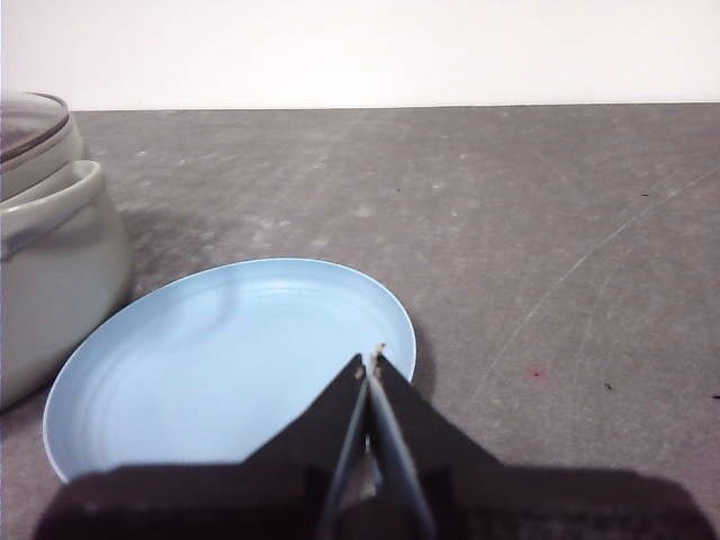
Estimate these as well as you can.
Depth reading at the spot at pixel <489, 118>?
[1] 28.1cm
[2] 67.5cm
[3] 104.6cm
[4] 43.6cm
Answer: [2] 67.5cm
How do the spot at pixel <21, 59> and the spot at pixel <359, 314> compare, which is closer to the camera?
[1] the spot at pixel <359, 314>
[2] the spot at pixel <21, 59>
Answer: [1] the spot at pixel <359, 314>
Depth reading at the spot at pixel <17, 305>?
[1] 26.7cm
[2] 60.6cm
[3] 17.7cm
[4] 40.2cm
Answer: [1] 26.7cm
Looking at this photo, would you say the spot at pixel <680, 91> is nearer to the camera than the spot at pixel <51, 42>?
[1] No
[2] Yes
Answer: [2] Yes
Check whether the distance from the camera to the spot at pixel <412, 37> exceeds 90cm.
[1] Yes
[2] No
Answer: [2] No
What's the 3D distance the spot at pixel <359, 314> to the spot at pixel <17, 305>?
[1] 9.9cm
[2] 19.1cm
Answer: [2] 19.1cm
